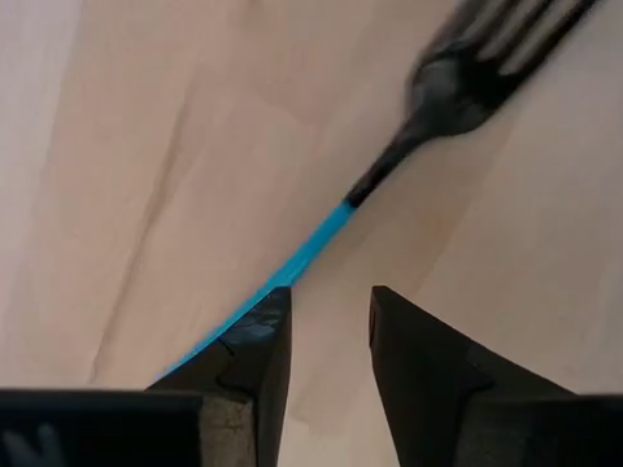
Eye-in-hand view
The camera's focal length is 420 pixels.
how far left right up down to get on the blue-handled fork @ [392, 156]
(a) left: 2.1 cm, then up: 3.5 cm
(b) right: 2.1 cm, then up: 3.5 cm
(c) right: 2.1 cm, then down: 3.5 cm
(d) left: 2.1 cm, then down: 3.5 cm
(b) right: 2.1 cm, then up: 3.5 cm
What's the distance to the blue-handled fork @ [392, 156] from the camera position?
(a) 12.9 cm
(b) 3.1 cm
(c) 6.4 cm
(a) 12.9 cm
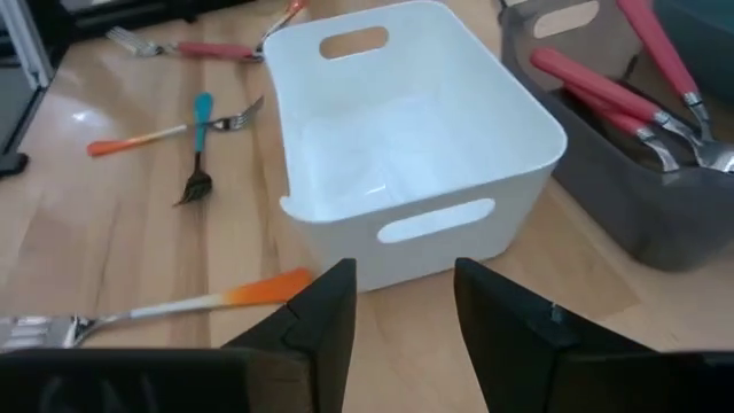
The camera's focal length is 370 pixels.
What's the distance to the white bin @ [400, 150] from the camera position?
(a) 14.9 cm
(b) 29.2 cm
(b) 29.2 cm
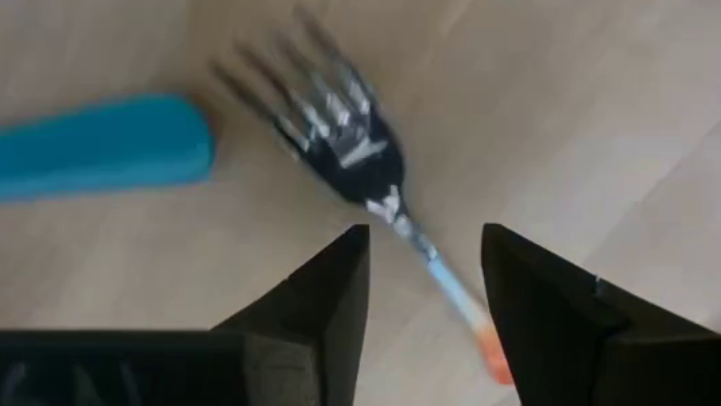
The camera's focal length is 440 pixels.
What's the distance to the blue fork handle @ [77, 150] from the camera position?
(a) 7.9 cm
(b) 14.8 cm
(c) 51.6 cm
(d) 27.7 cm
(a) 7.9 cm
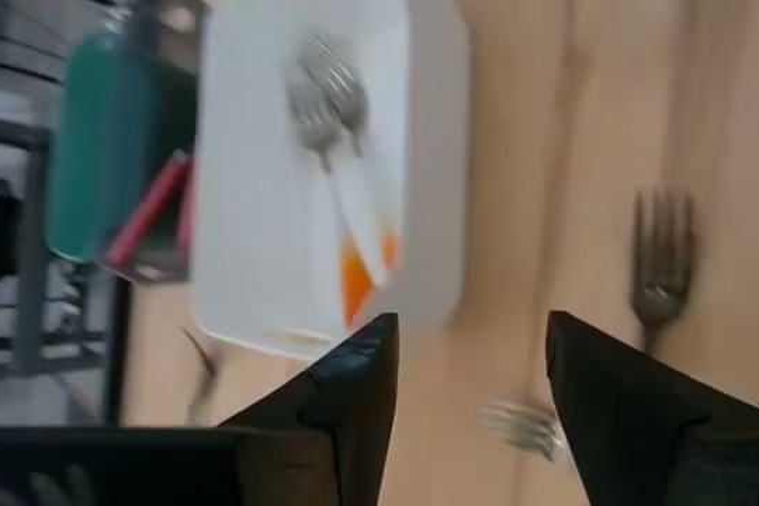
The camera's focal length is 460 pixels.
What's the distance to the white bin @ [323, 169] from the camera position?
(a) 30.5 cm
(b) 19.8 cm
(a) 30.5 cm
